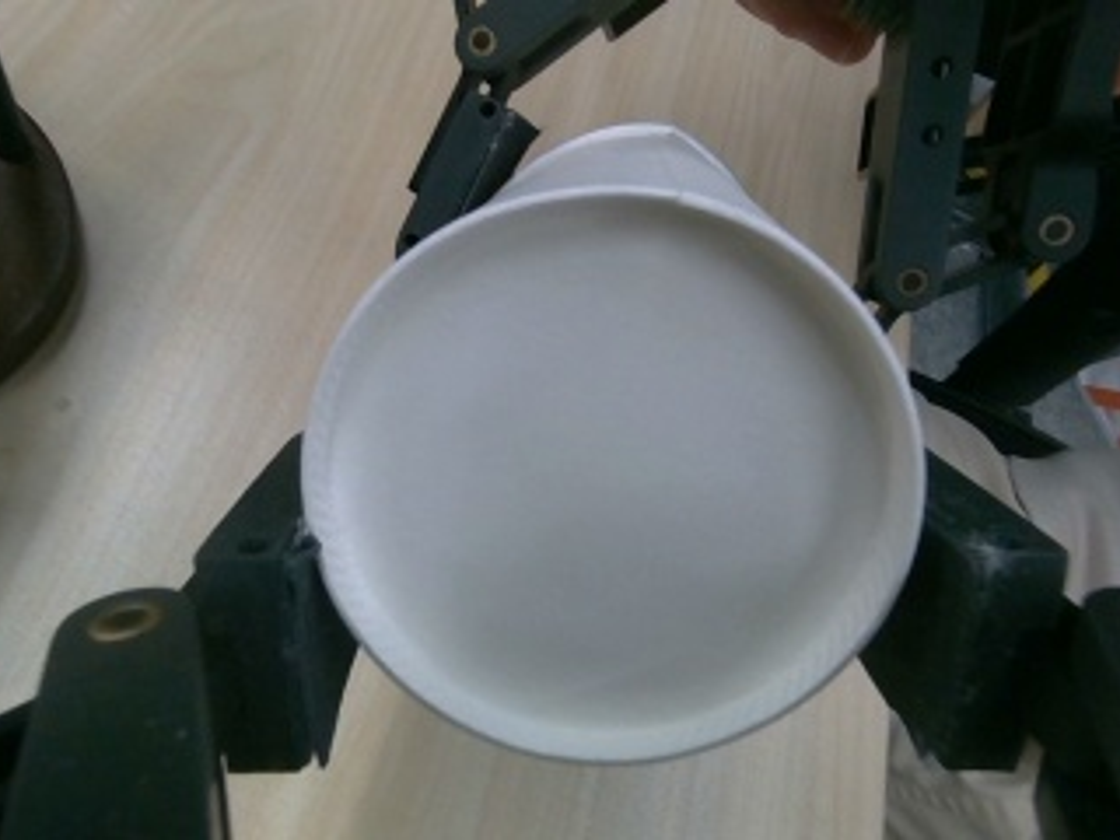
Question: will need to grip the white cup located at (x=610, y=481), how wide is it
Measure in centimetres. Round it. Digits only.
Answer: 6

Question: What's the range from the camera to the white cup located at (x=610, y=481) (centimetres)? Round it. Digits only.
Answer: 7

